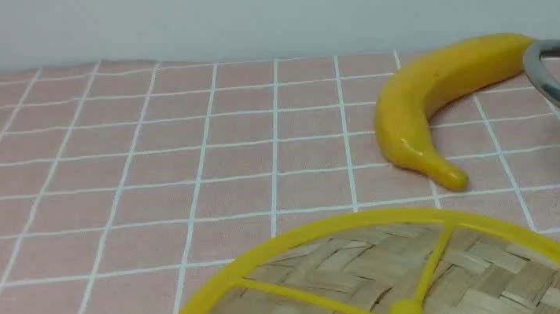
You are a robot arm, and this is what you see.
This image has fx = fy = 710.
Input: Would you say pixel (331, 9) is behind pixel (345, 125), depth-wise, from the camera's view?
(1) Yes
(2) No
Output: (1) Yes
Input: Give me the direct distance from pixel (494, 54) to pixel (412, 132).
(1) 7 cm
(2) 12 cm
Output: (2) 12 cm
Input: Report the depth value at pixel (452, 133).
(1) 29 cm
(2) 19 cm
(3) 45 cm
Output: (3) 45 cm
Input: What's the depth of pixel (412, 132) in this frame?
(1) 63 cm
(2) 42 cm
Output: (2) 42 cm
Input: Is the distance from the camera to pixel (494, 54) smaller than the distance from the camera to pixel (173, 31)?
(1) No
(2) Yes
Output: (2) Yes
